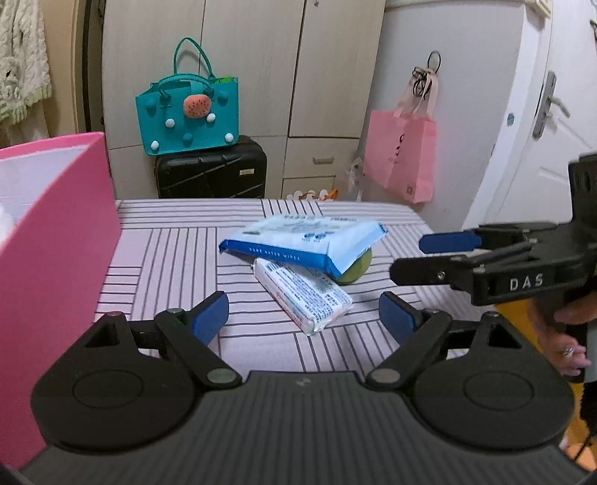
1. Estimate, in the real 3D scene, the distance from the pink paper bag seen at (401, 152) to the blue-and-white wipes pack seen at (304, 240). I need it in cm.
75.3
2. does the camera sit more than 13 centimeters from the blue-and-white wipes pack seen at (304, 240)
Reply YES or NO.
YES
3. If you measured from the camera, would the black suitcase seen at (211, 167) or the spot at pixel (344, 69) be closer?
black suitcase seen at (211, 167)
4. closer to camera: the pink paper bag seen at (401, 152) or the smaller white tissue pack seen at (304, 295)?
smaller white tissue pack
